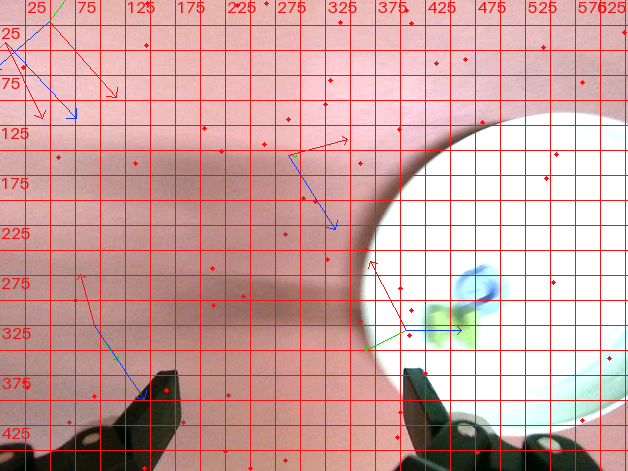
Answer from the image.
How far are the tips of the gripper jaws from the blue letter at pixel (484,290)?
Approx. 0.14 m.
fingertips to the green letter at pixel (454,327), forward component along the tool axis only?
Approx. 0.07 m.
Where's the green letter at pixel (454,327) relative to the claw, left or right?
Right.
